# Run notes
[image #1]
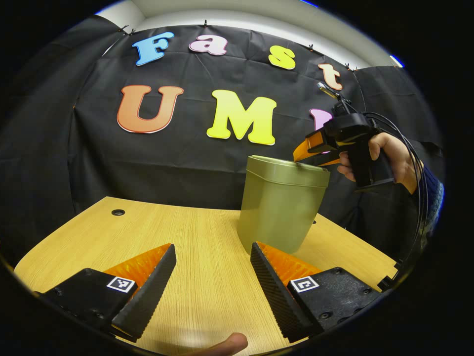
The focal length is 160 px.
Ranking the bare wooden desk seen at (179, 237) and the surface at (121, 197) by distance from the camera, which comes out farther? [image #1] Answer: the surface at (121, 197)
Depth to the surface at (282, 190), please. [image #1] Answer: 331 millimetres
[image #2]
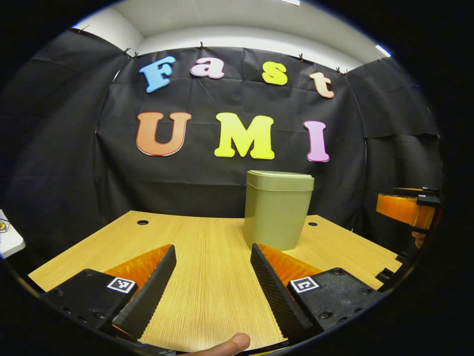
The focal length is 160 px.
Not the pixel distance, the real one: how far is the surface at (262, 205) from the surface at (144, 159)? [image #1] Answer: 534 millimetres
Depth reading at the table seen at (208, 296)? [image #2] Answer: 247 millimetres
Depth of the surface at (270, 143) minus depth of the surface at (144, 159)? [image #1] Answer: 201 millimetres
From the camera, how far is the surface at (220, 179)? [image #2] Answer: 820 millimetres
